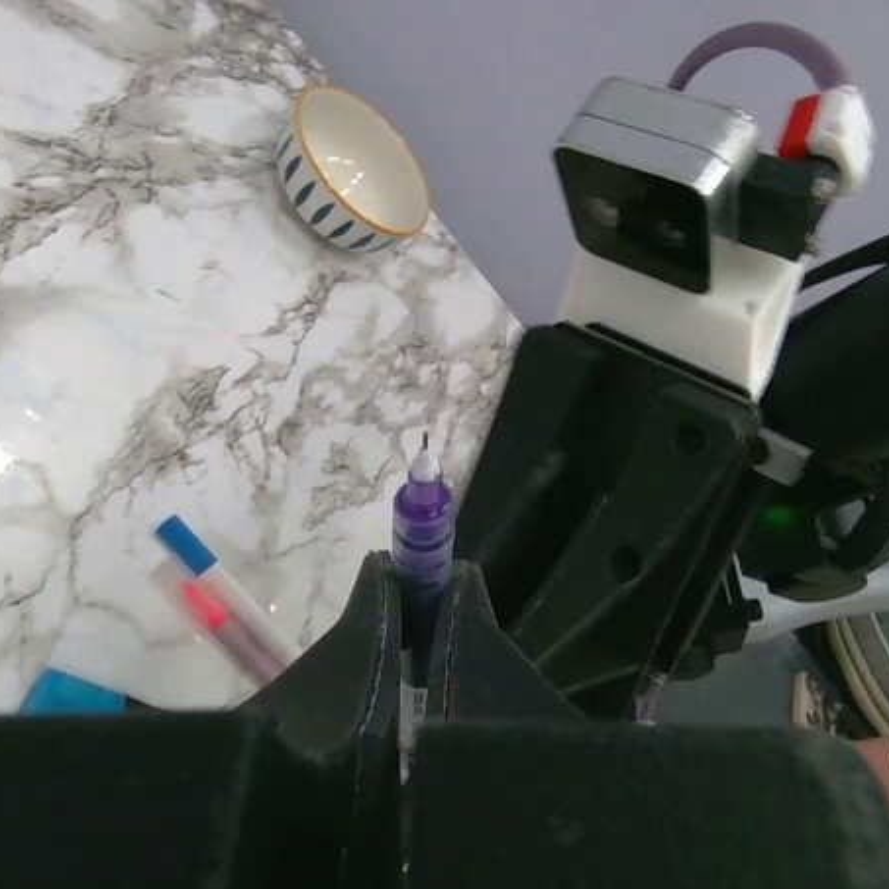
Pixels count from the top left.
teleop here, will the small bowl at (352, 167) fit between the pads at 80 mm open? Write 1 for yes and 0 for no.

0

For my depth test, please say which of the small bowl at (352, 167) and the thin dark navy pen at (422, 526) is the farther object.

the small bowl

